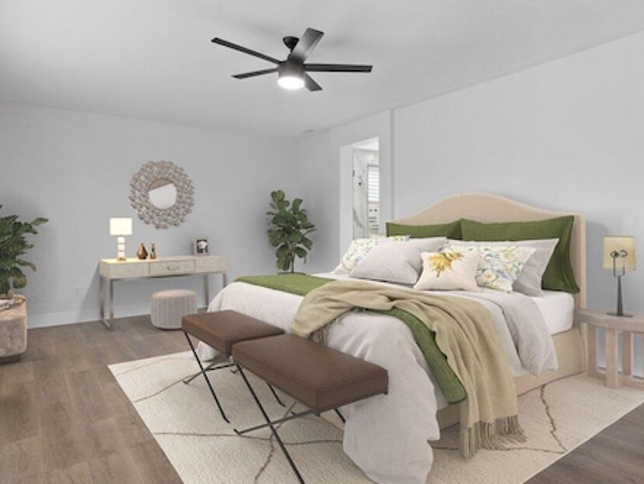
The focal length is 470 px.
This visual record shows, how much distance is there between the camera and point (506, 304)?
2.71 metres

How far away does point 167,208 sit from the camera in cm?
631

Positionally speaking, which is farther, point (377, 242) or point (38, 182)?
point (38, 182)

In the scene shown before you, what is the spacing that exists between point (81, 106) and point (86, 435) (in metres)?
4.12

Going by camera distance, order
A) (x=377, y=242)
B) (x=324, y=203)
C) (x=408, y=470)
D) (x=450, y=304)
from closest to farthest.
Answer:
1. (x=408, y=470)
2. (x=450, y=304)
3. (x=377, y=242)
4. (x=324, y=203)

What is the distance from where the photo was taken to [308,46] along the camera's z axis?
304 centimetres

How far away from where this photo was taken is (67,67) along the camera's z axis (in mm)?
4239

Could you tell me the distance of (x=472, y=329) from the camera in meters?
2.33

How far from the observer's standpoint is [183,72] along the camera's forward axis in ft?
14.0

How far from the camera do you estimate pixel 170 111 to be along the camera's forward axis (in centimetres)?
570

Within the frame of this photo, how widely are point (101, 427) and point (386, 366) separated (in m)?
1.70

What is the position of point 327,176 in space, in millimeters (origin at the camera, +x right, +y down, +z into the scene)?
(99, -937, 6725)

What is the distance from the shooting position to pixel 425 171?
501 cm

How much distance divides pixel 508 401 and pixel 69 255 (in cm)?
523

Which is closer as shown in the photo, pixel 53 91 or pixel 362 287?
pixel 362 287

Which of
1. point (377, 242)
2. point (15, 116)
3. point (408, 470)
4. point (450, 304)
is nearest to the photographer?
point (408, 470)

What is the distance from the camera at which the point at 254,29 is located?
3.34 m

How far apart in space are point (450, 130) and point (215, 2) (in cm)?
266

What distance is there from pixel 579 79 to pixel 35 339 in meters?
5.56

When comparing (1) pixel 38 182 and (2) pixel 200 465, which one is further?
(1) pixel 38 182

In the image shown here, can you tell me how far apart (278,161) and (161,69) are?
10.2ft

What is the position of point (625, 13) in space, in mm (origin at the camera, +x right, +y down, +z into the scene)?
(2016, -1511, 2961)

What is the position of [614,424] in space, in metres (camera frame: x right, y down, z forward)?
(1.64, 1.03, 2.50)
